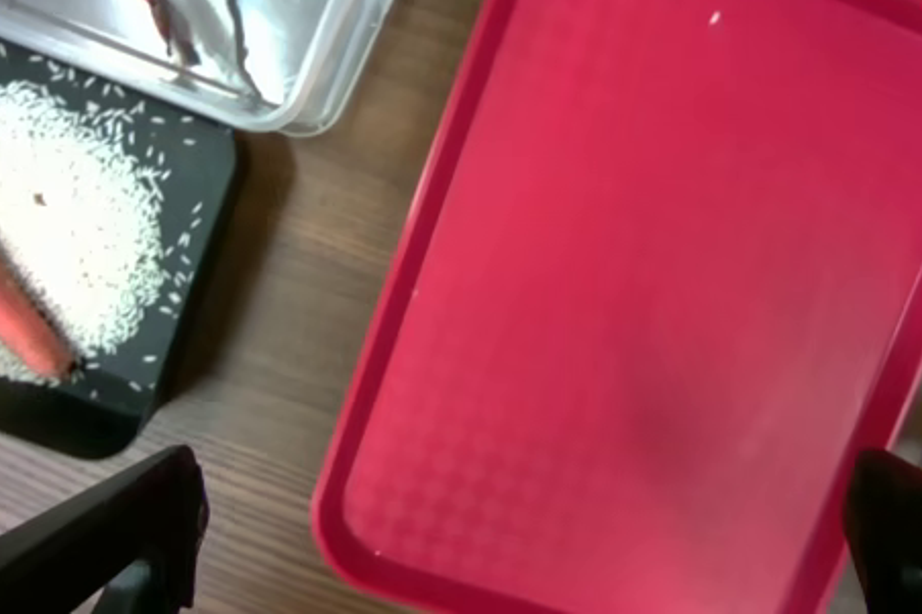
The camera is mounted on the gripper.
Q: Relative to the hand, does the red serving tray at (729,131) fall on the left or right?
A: Right
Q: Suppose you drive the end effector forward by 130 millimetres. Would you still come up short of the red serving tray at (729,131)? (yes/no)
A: Yes
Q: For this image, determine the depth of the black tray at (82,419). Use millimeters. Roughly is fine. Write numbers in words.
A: Three hundred forty-four millimetres
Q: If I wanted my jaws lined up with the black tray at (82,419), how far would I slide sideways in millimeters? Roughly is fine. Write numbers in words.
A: Two hundred thirty-four millimetres left
